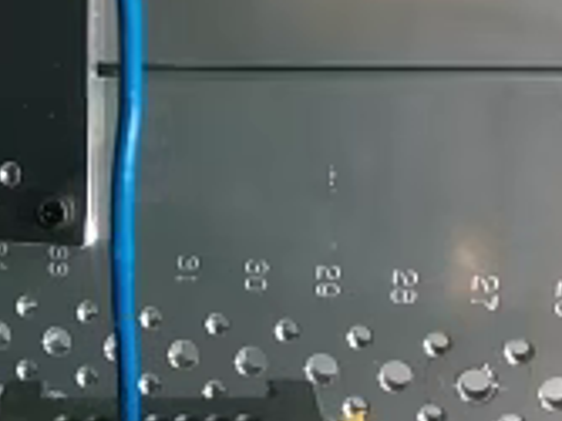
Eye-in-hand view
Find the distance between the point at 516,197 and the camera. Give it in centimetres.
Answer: That's 26.8 centimetres.
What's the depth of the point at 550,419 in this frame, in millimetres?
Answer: The depth is 272 millimetres.
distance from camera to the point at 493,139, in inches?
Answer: The camera is 10.6 inches from the point at 493,139.
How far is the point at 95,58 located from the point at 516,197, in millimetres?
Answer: I get 118 millimetres.
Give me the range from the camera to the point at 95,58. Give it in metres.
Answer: Looks like 0.285 metres.
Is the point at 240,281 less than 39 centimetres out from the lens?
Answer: yes
